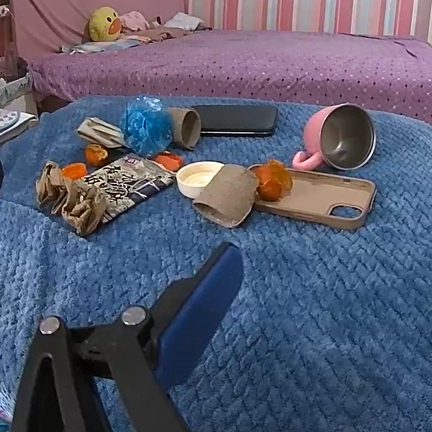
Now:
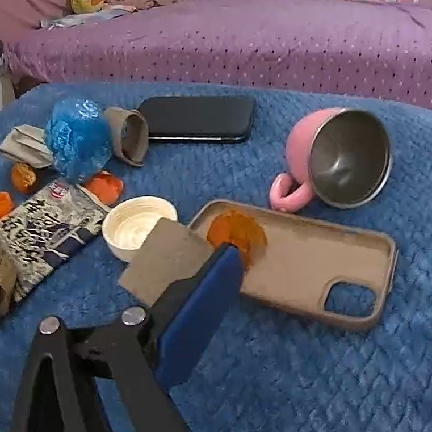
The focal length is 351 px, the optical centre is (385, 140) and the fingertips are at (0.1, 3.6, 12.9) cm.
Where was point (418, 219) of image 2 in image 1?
[391, 175]
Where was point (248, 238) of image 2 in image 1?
[280, 182]
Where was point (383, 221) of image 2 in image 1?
[368, 176]
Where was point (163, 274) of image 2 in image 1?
[227, 194]
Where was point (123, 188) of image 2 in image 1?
[183, 161]
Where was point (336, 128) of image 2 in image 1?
[337, 120]
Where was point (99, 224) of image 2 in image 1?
[170, 178]
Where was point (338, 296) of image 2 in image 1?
[337, 213]
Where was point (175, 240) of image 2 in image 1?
[235, 175]
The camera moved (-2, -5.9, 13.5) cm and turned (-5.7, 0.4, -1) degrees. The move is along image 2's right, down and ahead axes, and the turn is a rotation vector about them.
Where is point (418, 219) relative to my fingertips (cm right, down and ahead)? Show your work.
Match in image 1: (391, 175)
Lens distortion: small
Corrected for the turn = (391, 175) rotated by (5.7, -0.4, 1) degrees = (388, 140)
Disparity in y = 140 - 219 = -79 px
Pixels from centre = 140 - 140 = 0 px
Depth = (focal length * move down - pixels from centre * move ahead) / disparity = (351 * (-5.9) - 0 * 13.5) / (-79) = (-2070.9 - 0) / (-79) = -2070.9 / (-79) = 26.2 cm
Right of the camera: about 2.5 cm
Down from the camera: about 6.1 cm
From the fingertips = (right, down, depth) - fingertips = (2.5, 6.1, 26.2) - (0.1, 3.6, 12.9) = (2.4, 2.5, 13.3) cm
Would closing now pinch that exact spot? no
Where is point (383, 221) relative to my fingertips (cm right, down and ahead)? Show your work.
Match in image 1: (368, 176)
Lens distortion: small
Corrected for the turn = (368, 176) rotated by (5.7, -0.4, 1) degrees = (365, 141)
Disparity in y = 141 - 221 = -80 px
Pixels from centre = 141 - 140 = 1 px
Depth = (focal length * move down - pixels from centre * move ahead) / disparity = (351 * (-5.9) - 1 * 13.5) / (-80) = (-2070.9 - 13.5) / (-80) = -2084.4 / (-80) = 26.1 cm
Right of the camera: about -0.2 cm
Down from the camera: about 6.2 cm
From the fingertips = (right, down, depth) - fingertips = (-0.2, 6.2, 26.1) - (0.1, 3.6, 12.9) = (-0.3, 2.6, 13.2) cm
Would closing now pinch that exact spot? no
